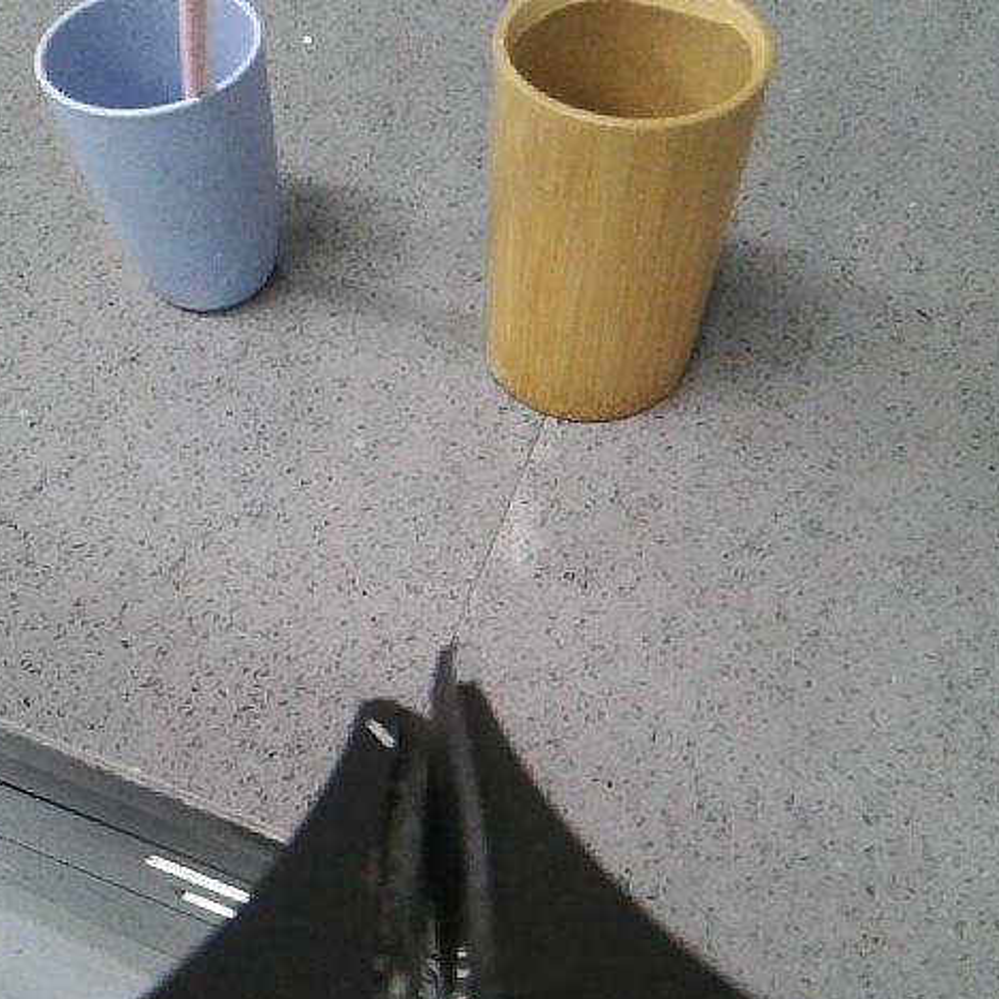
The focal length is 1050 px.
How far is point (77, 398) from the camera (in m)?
0.415
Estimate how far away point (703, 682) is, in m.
0.335
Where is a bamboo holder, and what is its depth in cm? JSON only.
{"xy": [628, 101], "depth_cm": 36.3}
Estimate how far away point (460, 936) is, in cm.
8.3
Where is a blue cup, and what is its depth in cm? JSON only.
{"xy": [182, 171], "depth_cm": 36.4}
